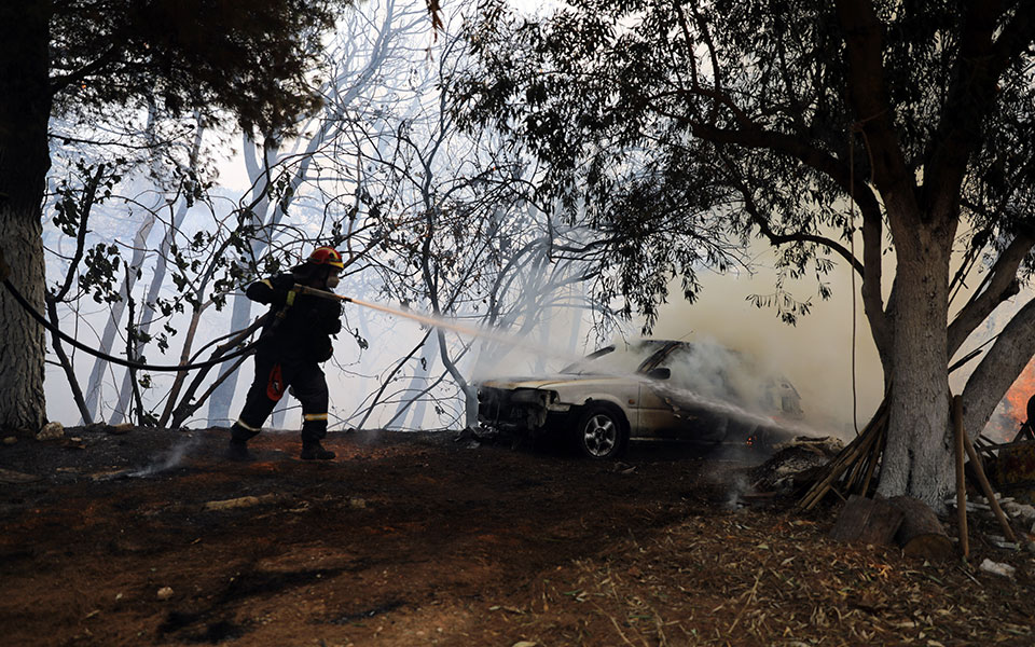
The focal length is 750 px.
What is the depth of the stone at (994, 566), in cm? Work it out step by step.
Edges: (979, 564), (1014, 574)
True size ≈ 22.9 cm
Size in the image = √((1014 - 979)² + (574 - 564)²) = 36 px
Depth = focal length · true size / size in the image = 750 · 22.9 / 36 = 477.1 cm
